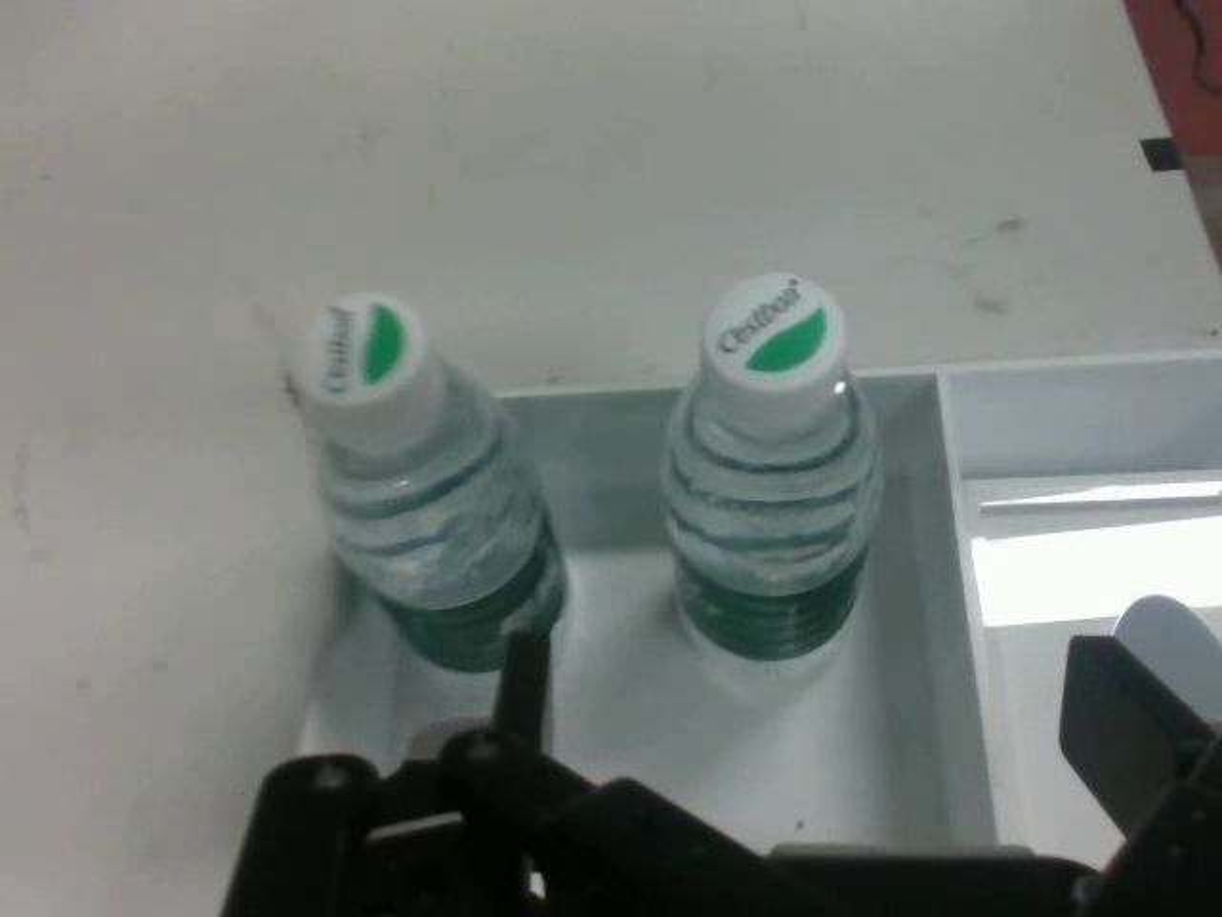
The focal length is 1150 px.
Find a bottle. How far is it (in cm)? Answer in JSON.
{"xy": [434, 511], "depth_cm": 28.8}
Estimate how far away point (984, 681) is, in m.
0.351
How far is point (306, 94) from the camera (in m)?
0.562
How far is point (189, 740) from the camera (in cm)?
42.0
